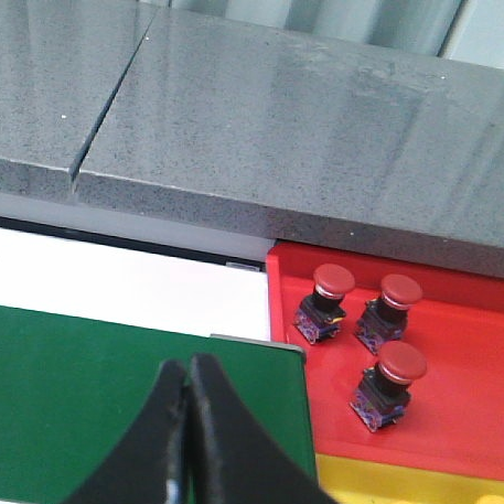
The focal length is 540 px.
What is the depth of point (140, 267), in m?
0.588
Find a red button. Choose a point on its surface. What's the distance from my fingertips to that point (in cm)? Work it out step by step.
Where the fingertips would meet: at (198, 400), depth ~ 11.7 cm
Red button: at (333, 278), depth ~ 49.7 cm
Ahead = object depth - fingertip depth = 49.7 - 11.7 = 38.0 cm
Right of the fingertips ~ 13.4 cm
Down from the fingertips ~ -0.8 cm
Total distance = sqrt(ahead**2 + right**2 + down**2) = sqrt(38.0**2 + 13.4**2 + (-0.8)**2) = 40.3 cm
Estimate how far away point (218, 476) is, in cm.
7.1
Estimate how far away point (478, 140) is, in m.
0.751
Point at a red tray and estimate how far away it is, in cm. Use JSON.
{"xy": [470, 424], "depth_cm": 48.6}
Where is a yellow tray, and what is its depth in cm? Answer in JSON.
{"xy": [365, 485], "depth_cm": 41.8}
